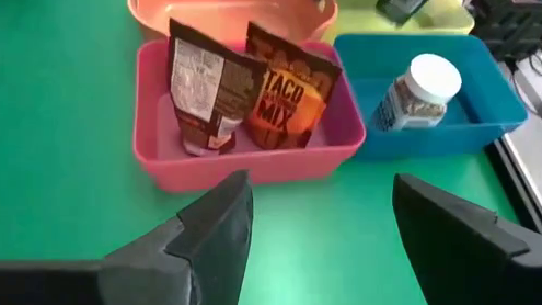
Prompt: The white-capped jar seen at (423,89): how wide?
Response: Best guess: 5.1 cm.

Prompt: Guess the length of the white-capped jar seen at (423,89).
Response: Best guess, 7.3 cm.

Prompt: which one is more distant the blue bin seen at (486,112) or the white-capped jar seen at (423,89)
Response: The blue bin, I'd say.

